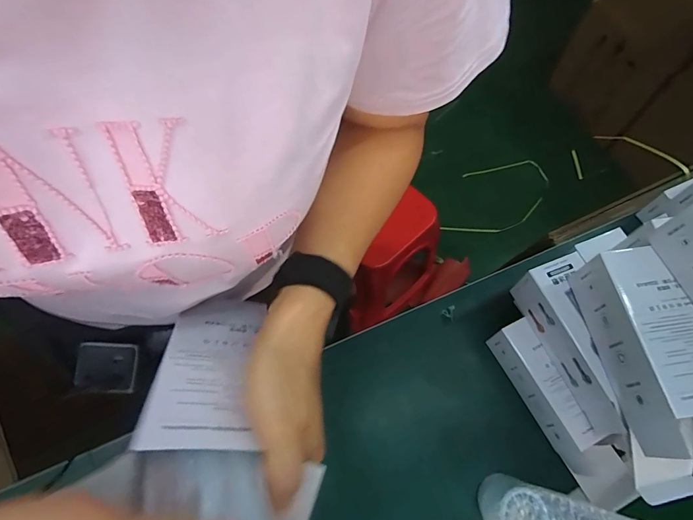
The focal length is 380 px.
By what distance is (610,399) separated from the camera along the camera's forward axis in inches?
14.66

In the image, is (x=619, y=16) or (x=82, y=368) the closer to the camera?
(x=82, y=368)

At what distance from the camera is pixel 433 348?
22.96 inches

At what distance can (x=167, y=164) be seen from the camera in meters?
0.163

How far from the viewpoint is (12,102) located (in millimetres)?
144

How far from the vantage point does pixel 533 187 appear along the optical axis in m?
1.588

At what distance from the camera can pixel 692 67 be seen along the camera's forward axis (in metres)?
1.137

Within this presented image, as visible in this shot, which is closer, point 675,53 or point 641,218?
point 641,218

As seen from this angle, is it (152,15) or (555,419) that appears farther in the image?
(555,419)

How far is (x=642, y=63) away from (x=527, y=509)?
1.591 meters

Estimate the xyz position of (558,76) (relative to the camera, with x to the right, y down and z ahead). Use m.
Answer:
(0.990, -0.848, 1.695)

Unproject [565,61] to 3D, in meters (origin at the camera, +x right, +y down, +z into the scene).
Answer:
(1.009, -0.903, 1.665)

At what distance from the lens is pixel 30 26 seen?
0.135 meters

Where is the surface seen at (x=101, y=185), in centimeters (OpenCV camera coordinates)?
(-10.5, -3.2, 16.9)

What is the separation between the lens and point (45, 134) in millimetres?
152

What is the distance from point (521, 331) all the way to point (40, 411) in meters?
0.707

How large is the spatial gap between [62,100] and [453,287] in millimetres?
1230

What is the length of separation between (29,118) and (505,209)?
1.707 metres

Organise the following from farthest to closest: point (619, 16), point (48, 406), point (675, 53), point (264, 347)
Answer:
1. point (619, 16)
2. point (675, 53)
3. point (48, 406)
4. point (264, 347)

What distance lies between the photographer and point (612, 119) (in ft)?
4.762

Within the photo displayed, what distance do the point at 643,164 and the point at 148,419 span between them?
164.3 centimetres

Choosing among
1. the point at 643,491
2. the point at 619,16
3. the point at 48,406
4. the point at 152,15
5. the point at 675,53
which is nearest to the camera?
the point at 152,15

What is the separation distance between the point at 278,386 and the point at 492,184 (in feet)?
5.606
